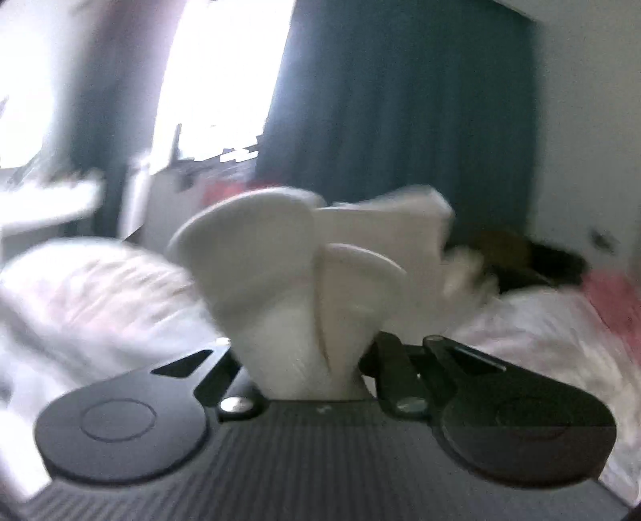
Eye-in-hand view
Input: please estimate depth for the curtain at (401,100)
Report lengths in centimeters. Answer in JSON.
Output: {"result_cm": 142.8}
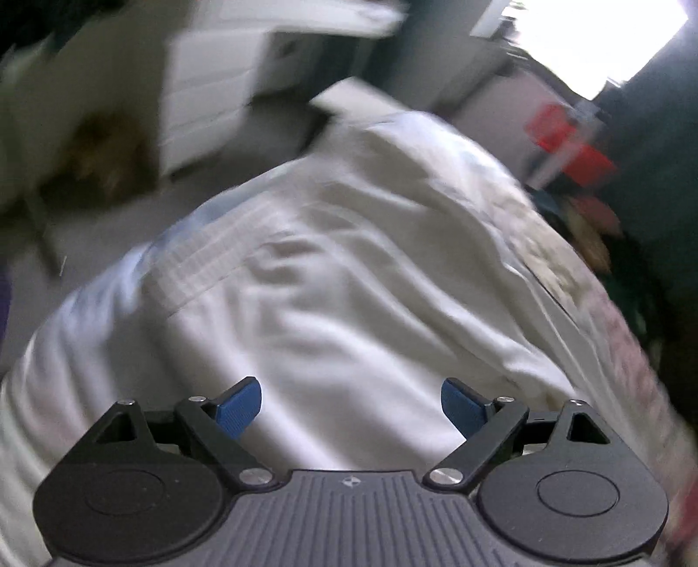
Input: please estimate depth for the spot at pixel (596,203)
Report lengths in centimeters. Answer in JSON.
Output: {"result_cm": 108.9}
